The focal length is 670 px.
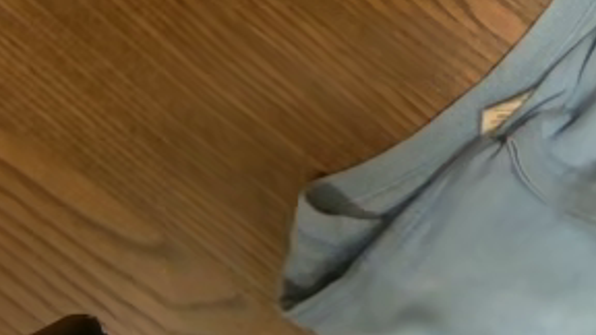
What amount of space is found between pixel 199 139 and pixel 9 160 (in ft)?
0.26

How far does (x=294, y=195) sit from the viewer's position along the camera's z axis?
0.28m

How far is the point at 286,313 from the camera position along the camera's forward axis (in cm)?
27.9

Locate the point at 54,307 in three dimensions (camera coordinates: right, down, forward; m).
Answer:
(-0.099, 0.057, 0.310)

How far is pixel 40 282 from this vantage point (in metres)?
0.31

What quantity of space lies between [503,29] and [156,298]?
18.2cm

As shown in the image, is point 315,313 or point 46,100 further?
point 46,100

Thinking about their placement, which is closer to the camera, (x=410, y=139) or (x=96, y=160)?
(x=410, y=139)

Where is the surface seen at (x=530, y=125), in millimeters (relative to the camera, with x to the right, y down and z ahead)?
(93, -17, 258)

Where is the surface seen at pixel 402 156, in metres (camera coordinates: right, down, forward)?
(0.043, -0.005, 0.274)

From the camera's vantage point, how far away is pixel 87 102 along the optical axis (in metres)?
0.30

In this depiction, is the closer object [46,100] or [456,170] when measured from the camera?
[456,170]

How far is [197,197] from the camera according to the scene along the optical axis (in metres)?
0.29

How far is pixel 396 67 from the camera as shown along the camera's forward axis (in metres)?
0.27

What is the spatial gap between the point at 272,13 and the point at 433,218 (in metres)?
0.11

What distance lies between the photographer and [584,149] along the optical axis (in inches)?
10.00

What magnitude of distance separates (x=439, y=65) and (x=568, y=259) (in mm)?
96

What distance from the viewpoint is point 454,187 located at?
0.27 metres

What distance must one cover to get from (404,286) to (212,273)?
8.0cm

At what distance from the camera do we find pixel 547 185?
0.26 meters

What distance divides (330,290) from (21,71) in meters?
0.16
